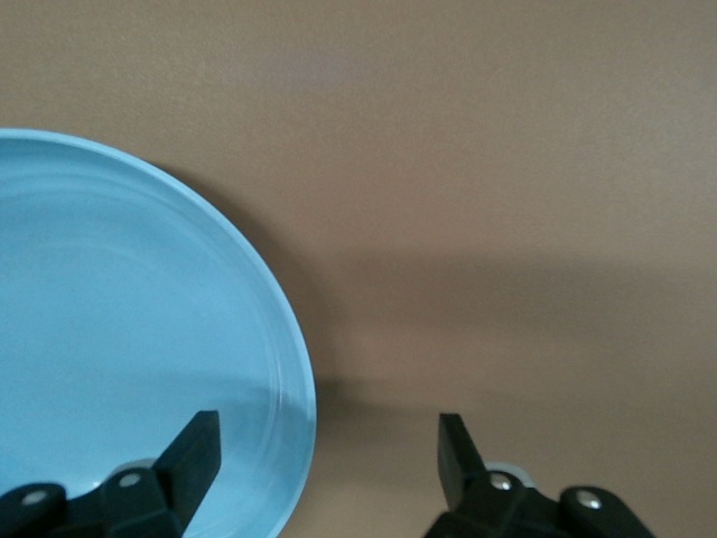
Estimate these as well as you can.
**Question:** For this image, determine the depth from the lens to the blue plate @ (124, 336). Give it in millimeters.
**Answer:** approximately 180 mm

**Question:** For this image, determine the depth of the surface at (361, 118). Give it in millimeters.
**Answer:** approximately 166 mm

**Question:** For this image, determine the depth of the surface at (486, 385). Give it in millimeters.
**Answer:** approximately 187 mm

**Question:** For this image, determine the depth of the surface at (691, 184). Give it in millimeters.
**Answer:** approximately 170 mm

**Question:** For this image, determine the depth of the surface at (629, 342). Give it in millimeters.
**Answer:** approximately 183 mm

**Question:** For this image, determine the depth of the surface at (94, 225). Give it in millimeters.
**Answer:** approximately 170 mm

